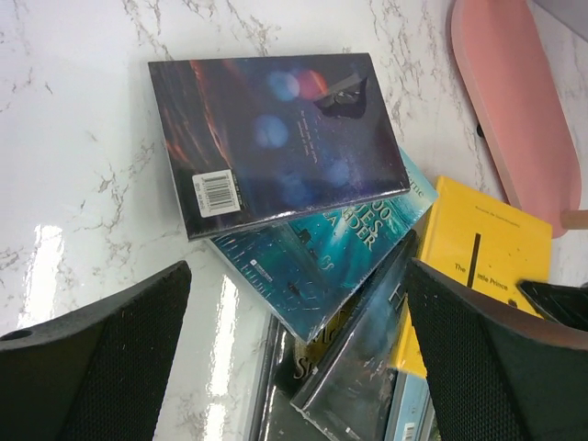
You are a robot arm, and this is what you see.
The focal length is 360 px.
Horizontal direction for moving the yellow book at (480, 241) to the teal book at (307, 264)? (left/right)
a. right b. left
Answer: b.
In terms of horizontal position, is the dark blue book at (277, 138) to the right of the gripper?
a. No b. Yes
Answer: a.
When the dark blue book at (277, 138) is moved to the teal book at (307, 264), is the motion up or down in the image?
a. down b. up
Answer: a.
